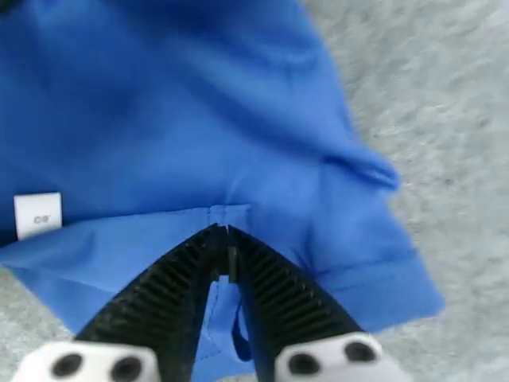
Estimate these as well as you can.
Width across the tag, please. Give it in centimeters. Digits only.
1.9
